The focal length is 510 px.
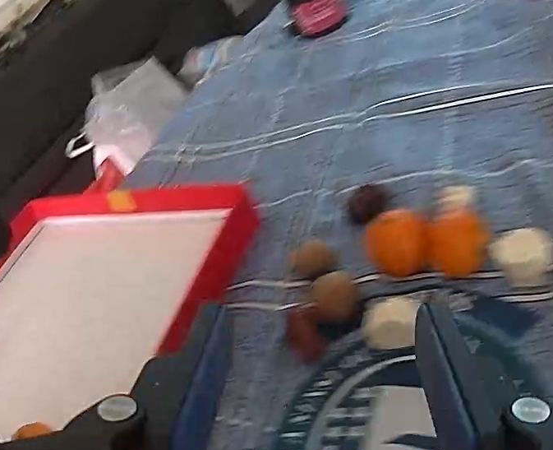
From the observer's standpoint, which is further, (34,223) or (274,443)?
(34,223)

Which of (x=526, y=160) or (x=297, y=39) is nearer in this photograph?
(x=526, y=160)

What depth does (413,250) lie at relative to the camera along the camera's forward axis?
23.1 cm

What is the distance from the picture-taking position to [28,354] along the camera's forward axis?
322 millimetres

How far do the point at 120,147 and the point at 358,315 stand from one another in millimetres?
728

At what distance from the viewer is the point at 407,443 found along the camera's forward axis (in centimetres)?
18.3

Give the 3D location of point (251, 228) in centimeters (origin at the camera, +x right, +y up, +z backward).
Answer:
(-1.6, -0.2, -32.1)

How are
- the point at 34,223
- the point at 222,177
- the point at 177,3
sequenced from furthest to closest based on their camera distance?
1. the point at 177,3
2. the point at 34,223
3. the point at 222,177

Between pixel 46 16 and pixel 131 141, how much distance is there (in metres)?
0.665

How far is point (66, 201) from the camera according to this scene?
423 millimetres

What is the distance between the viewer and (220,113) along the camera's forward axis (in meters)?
0.468

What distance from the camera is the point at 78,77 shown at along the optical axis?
45.05 inches

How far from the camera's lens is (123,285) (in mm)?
335

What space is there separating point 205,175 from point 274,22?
262 mm

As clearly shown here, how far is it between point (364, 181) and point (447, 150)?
2.15 inches

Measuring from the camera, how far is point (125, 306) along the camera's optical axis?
319 millimetres

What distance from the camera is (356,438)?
0.640 feet

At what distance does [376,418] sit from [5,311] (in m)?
0.321

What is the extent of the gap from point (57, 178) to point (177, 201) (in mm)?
856

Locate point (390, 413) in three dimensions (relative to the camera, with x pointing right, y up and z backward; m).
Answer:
(0.046, -0.079, -0.197)

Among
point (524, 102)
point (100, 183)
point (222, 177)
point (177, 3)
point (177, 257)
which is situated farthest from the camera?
point (177, 3)

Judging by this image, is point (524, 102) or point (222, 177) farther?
point (222, 177)

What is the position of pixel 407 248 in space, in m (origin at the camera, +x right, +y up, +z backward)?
(0.061, -0.012, -0.231)
